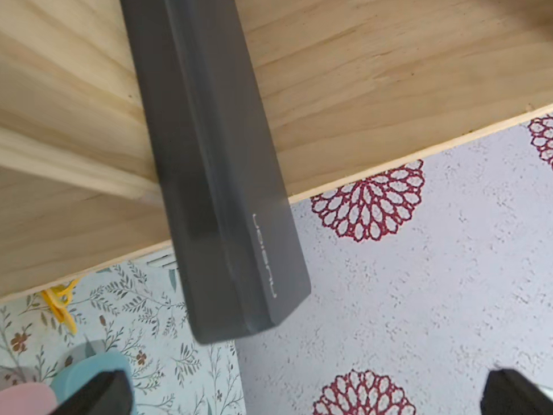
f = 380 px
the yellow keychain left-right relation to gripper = left
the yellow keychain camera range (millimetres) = 311
